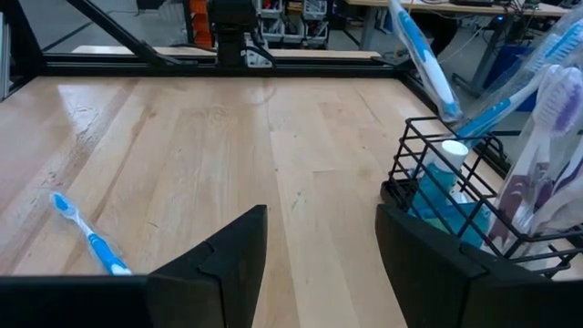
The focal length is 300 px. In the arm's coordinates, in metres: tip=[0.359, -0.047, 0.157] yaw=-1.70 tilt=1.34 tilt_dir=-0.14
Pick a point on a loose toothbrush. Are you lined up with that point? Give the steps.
Loose toothbrush: pixel (103, 251)
Going straight down, the gripper lands: below the image
Error right in the image: about -0.171 m
Error up in the image: about 0.089 m
Image right, in the arm's axes = (cos(yaw), sin(yaw)) = (cos(-1.70), sin(-1.70)) = (-0.129, -0.992)
Image up, in the arm's axes = (-sin(yaw), cos(yaw)) = (0.992, -0.129)
Move = error right * image right + error up * image up = -0.171 * (-0.129, -0.992) + 0.089 * (0.992, -0.129) = (0.110, 0.158) m
Goal = tip + move = (0.359, -0.047) + (0.110, 0.158) = (0.469, 0.111) m
Distance to move = sqrt(0.110^2 + 0.158^2) = 0.193 m
Lined up (within 0.02 m)? 0.193 >= 0.02, so no
